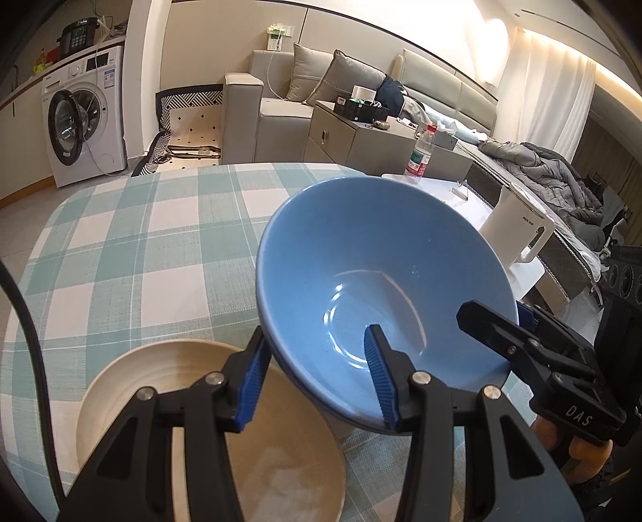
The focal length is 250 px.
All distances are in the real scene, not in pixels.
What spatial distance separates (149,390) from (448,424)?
0.10m

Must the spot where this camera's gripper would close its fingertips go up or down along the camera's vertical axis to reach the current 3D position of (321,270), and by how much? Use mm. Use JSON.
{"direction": "up", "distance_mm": 32}

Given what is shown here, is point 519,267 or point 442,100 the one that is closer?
point 519,267

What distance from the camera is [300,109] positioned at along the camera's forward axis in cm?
129.5

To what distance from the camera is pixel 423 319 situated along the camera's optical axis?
18.1cm

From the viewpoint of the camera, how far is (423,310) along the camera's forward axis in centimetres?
18.3

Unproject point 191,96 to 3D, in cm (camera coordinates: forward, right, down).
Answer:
(136.2, -98.3, -130.5)

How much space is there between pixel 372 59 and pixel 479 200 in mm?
1675

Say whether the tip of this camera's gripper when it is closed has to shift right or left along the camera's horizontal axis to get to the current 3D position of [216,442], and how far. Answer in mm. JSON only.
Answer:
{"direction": "left", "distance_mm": 27}

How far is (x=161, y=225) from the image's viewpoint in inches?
11.57

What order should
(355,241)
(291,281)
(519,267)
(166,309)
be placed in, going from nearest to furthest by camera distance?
(291,281)
(355,241)
(166,309)
(519,267)

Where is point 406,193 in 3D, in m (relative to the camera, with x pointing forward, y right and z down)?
(0.175, 0.067, -0.056)

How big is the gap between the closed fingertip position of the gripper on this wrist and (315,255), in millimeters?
56

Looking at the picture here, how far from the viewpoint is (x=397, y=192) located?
0.573 ft

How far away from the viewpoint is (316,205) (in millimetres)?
156

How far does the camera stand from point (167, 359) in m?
0.16

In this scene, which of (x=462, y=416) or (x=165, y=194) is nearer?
(x=462, y=416)

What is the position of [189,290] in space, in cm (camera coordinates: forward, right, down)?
(24.0, -14.1, 2.6)

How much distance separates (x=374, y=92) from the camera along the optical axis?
2.936 ft

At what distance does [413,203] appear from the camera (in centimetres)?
17.7

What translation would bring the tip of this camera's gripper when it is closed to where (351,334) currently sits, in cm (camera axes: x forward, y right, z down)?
(3.9, 2.3, 1.4)

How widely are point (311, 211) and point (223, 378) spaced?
11.4 cm

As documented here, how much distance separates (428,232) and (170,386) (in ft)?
0.80

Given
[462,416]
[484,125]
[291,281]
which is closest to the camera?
[462,416]

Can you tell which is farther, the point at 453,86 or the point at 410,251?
the point at 453,86

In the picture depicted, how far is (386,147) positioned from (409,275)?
771 millimetres

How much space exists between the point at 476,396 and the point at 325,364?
0.09 metres
